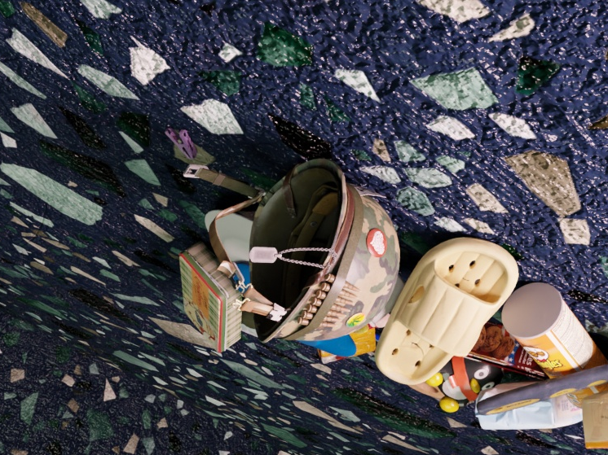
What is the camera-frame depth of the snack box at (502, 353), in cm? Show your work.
Edge pixels: (470, 351), (547, 376)
Physical span parallel to the image plane ≈ 11.3 cm
Apparent span = √((547 − 470)² + (376 − 351)²) = 81 px
Focal length ≈ 750 px
Distance = focal length × physical span ÷ apparent span = 750 × 11.3 ÷ 81 = 104.6 cm
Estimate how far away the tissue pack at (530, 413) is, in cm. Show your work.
Edge pixels: (475, 411), (582, 410)
Physical span parallel to the image plane ≈ 15.5 cm
Apparent span = √((582 − 475)² + (411 − 410)²) = 107 px
Distance = focal length × physical span ÷ apparent span = 750 × 15.5 ÷ 107 = 108.6 cm
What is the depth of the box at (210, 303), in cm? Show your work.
Edge pixels: (179, 254), (238, 340)
Physical span parallel to the image plane ≈ 17.5 cm
Apparent span = √((238 − 179)² + (340 − 254)²) = 104 px
Distance = focal length × physical span ÷ apparent span = 750 × 17.5 ÷ 104 = 126.2 cm
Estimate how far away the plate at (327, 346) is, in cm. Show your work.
Edge pixels: (234, 274), (349, 357)
Physical span parallel to the image plane ≈ 20.9 cm
Apparent span = √((349 − 234)² + (357 − 274)²) = 142 px
Distance = focal length × physical span ÷ apparent span = 750 × 20.9 ÷ 142 = 110.4 cm
